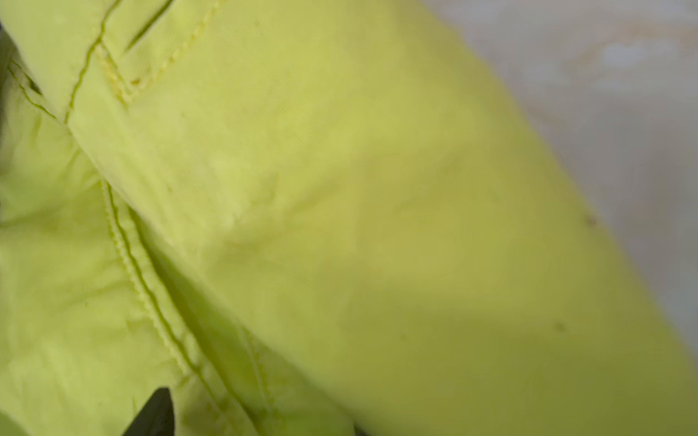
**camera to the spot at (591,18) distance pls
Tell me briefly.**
Roughly 9.8 cm from the viewpoint.

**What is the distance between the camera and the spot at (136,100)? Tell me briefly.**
Estimated at 6.8 cm.

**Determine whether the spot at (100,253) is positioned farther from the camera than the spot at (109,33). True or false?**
true

